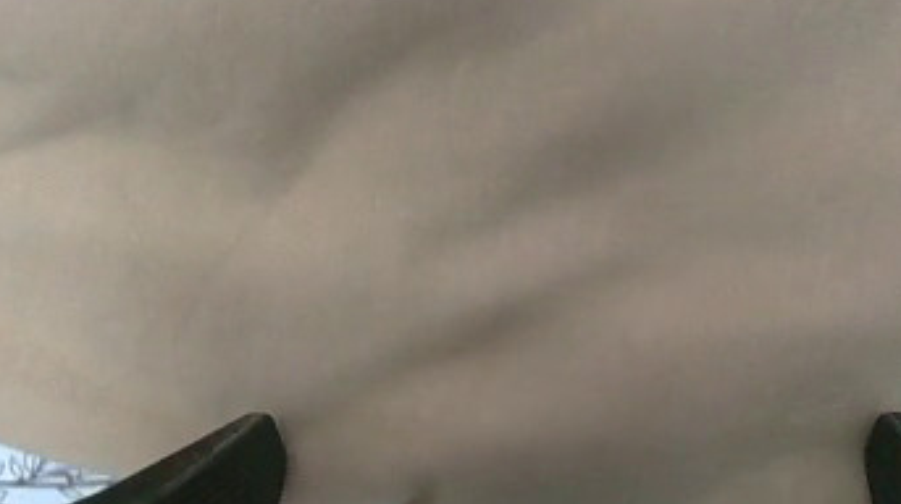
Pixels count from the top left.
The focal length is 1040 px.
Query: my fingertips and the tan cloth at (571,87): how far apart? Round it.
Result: About 2 inches
